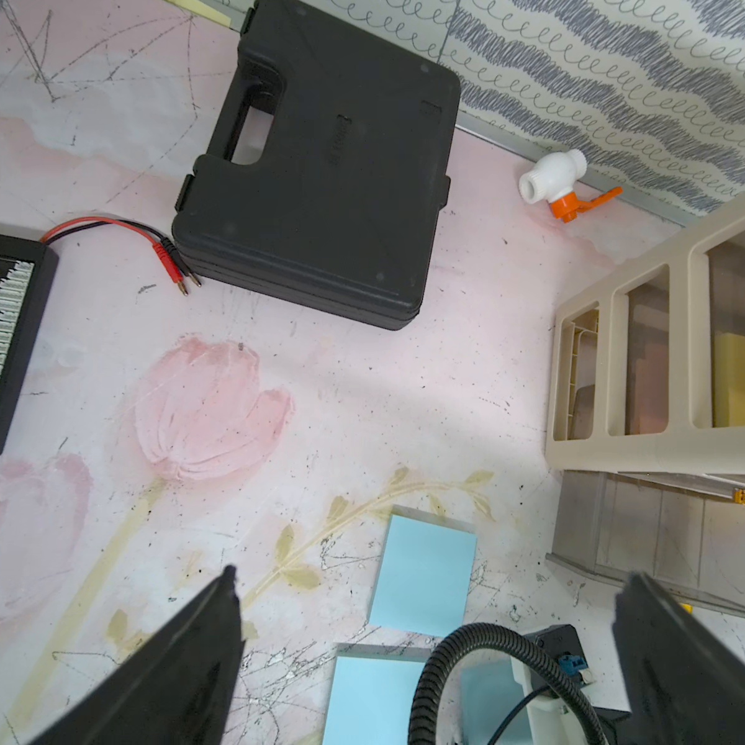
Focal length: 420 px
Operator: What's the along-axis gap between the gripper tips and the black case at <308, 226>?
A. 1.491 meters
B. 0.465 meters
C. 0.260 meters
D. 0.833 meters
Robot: C
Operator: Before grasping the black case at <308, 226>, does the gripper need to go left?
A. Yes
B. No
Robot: A
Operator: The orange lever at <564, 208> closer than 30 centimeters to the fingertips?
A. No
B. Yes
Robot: A
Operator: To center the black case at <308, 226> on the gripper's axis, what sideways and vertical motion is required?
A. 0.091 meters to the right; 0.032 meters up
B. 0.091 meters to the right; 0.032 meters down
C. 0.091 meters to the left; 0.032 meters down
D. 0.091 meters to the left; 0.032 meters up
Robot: D
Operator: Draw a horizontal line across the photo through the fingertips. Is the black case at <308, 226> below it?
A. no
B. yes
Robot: A
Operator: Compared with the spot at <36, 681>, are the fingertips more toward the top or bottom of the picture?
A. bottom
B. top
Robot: B
